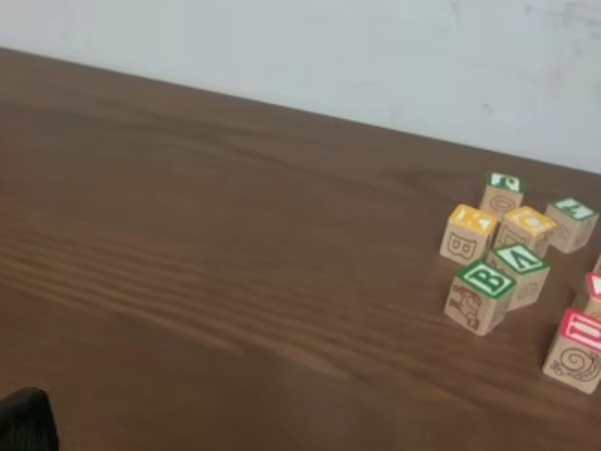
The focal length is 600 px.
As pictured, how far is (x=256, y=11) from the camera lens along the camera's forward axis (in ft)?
1.950

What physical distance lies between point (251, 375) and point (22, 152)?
0.297 meters

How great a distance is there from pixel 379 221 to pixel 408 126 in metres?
0.190

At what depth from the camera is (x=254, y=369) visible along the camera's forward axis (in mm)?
322

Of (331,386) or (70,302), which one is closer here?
(331,386)

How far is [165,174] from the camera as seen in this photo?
0.485 m

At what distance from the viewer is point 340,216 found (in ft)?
1.518

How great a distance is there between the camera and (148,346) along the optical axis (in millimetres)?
328

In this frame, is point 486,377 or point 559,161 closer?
point 486,377

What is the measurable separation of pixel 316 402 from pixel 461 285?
11.7 cm

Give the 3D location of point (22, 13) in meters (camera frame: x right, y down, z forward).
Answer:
(-0.302, -0.232, 0.660)

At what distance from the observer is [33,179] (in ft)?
1.504

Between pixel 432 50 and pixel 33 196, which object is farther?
pixel 432 50

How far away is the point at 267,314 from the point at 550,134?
14.96 inches

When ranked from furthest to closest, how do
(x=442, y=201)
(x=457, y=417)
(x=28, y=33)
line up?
(x=28, y=33)
(x=442, y=201)
(x=457, y=417)

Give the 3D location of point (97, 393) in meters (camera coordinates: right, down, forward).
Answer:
(-0.099, 0.082, 0.298)

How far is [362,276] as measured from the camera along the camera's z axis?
0.400 m

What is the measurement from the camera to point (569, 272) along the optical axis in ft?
1.410

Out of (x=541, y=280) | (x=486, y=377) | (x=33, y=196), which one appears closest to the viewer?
(x=486, y=377)

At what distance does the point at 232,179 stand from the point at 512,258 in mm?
230

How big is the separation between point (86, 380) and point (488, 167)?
0.414 metres

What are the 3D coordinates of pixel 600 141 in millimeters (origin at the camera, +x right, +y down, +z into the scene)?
(300, -84, 572)

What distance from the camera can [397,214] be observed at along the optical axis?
472 mm
